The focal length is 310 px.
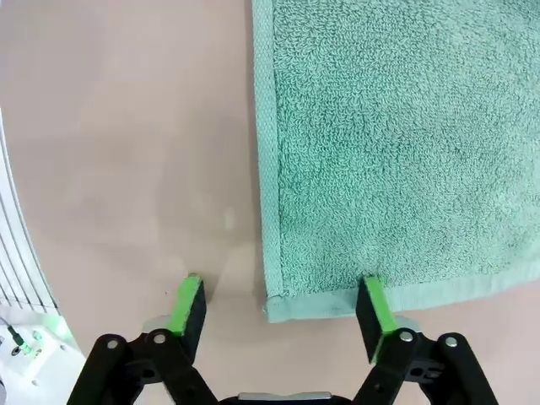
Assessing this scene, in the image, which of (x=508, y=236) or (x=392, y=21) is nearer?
(x=392, y=21)

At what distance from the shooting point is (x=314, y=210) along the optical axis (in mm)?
130

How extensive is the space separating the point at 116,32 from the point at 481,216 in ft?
0.631

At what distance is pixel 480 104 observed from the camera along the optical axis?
11.1cm

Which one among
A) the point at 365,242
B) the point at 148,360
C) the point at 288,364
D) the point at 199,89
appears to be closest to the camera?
the point at 148,360

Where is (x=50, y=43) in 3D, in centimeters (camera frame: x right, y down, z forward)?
(-10.1, -7.6, 9.8)

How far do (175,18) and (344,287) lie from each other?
14.5 centimetres

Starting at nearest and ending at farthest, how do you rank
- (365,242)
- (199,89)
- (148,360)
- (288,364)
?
(148,360) → (199,89) → (365,242) → (288,364)

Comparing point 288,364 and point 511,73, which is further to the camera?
point 288,364

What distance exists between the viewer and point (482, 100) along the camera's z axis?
0.111 meters

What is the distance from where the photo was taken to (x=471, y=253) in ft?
0.467

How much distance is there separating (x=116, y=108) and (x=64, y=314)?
0.138 m

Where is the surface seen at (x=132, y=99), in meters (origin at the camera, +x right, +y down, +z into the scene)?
(-0.057, -0.045, 0.111)

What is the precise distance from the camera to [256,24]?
0.101 metres

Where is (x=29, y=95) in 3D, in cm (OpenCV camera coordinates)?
(-11.6, -5.5, 10.7)

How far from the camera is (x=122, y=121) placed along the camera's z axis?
0.115 m

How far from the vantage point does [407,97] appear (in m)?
0.111

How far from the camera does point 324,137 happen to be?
12.0 centimetres

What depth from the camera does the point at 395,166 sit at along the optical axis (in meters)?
0.124

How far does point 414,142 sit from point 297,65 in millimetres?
59

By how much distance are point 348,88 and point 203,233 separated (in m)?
0.088

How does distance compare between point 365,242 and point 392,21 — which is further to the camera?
point 365,242

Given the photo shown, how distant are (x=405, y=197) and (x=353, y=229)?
2.8 centimetres
